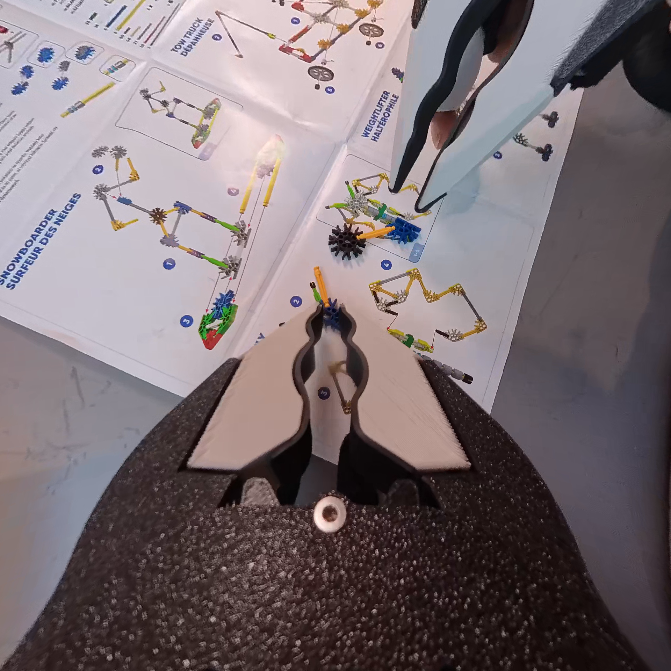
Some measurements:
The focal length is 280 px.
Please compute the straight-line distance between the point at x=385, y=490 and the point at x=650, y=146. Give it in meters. About 0.314 m, straight-line.
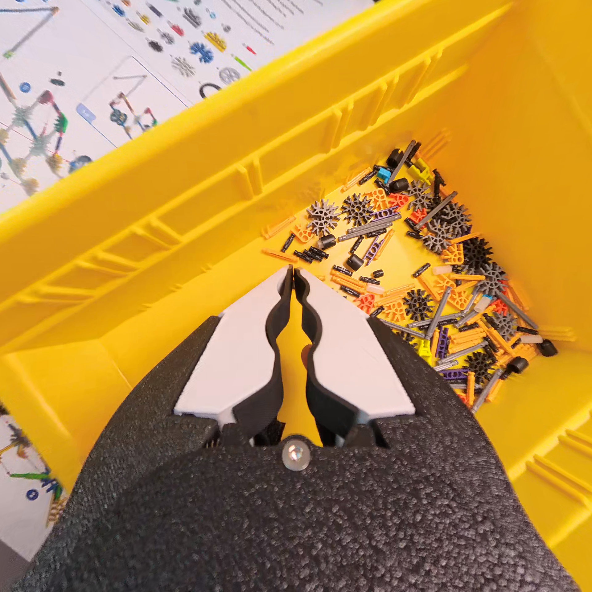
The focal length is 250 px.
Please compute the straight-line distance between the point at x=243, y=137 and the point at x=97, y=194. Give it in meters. About 0.050 m, straight-line.
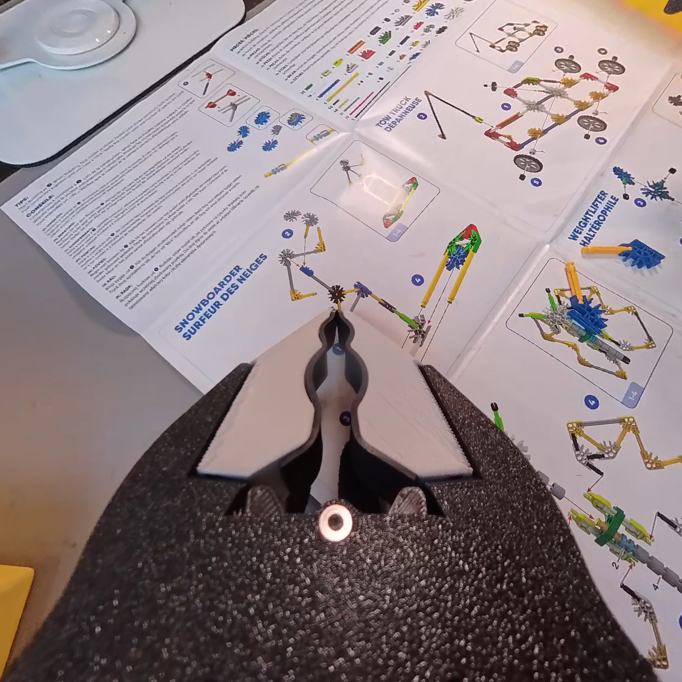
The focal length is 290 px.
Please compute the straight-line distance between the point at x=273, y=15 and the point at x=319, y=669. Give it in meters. About 0.371 m, straight-line.
